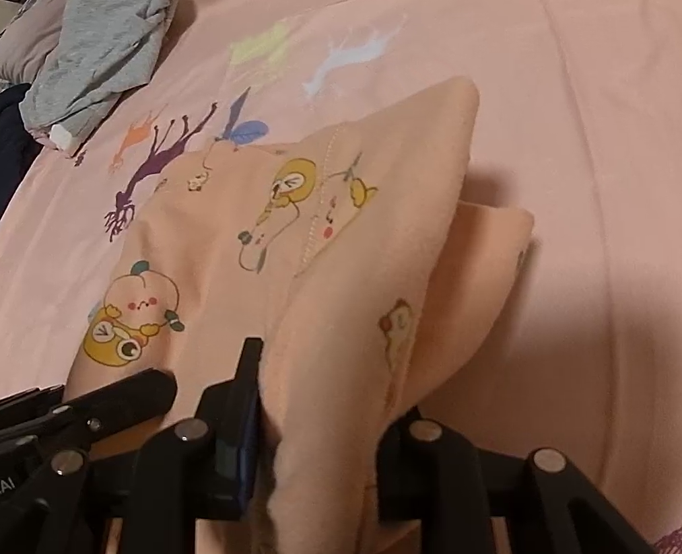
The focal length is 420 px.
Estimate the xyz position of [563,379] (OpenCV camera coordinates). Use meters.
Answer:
(0.067, 0.032, 0.109)

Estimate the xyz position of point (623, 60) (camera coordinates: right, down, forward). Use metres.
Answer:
(0.136, -0.097, 0.140)

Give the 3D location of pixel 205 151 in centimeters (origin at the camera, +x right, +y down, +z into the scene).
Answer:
(-7.0, -6.5, 19.9)

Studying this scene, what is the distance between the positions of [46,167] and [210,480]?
22.80 inches

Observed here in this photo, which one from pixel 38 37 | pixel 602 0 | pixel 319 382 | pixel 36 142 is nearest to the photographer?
pixel 319 382

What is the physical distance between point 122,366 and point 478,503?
0.147 meters

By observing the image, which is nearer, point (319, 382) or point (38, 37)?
point (319, 382)

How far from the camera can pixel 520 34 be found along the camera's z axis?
17.5cm

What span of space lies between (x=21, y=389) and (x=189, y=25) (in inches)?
17.93

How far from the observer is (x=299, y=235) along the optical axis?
0.142 m

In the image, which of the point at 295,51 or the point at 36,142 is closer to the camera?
the point at 295,51

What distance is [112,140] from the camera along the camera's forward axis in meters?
0.364

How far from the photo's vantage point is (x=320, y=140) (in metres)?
0.156

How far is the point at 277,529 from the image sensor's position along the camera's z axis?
73 mm

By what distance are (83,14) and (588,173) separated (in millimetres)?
633

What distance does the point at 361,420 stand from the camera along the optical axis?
0.080 metres

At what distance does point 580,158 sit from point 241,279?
14.0 cm

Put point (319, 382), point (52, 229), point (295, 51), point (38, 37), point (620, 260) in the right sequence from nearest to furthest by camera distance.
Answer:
point (319, 382) → point (620, 260) → point (295, 51) → point (52, 229) → point (38, 37)

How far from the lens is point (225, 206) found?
0.178 meters

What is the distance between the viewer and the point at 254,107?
0.823 feet

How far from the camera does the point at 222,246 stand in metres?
0.169

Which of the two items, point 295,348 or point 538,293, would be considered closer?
point 295,348

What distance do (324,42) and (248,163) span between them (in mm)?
131
